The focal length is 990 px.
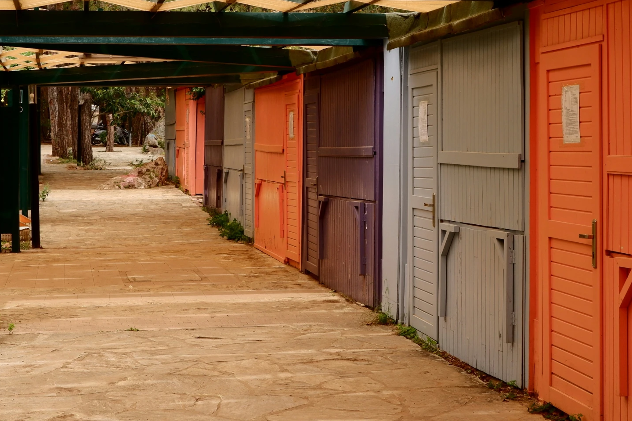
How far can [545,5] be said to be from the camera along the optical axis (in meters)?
6.12

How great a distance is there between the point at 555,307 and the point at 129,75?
7.87m

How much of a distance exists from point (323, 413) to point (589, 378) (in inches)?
62.3

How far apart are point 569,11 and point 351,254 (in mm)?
4971

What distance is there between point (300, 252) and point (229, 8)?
5.15 meters

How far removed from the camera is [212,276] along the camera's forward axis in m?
12.0

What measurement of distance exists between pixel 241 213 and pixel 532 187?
36.5ft

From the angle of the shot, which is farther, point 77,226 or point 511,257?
point 77,226

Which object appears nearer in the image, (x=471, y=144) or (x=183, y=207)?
(x=471, y=144)

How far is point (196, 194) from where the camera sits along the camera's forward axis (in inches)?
992

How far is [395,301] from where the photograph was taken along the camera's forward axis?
8965 millimetres

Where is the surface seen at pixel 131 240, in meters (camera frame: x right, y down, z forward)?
(-2.95, 0.48, 15.74)

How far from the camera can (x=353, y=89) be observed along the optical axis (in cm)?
1029

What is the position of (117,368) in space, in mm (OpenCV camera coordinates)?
(-1446, 1152, 7143)

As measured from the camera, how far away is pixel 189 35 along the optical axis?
794 centimetres

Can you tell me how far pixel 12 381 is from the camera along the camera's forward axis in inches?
265

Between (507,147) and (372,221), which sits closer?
(507,147)

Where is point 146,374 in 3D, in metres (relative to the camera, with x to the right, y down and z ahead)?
(-1.20, 1.16, 6.97)

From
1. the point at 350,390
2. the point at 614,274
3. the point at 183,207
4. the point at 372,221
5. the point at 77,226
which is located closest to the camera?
the point at 614,274

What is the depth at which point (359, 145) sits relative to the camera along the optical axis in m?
10.1

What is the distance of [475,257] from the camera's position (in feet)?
23.6

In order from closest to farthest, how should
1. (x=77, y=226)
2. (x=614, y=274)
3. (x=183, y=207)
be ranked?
(x=614, y=274), (x=77, y=226), (x=183, y=207)

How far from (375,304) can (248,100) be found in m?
7.38
